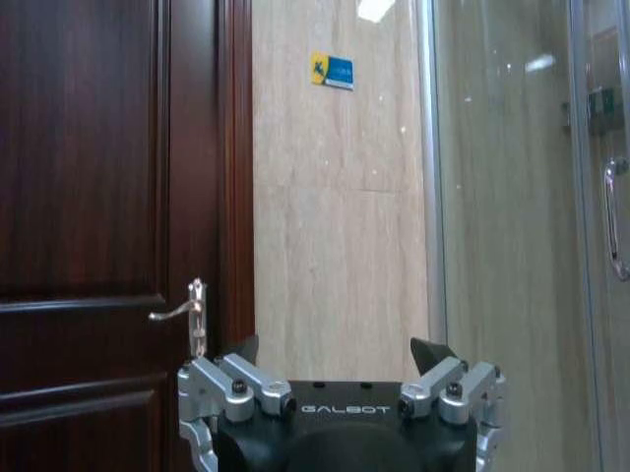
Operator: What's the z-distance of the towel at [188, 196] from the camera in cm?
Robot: No towel in this image
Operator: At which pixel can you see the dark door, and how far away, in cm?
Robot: [99, 217], 73.3 cm
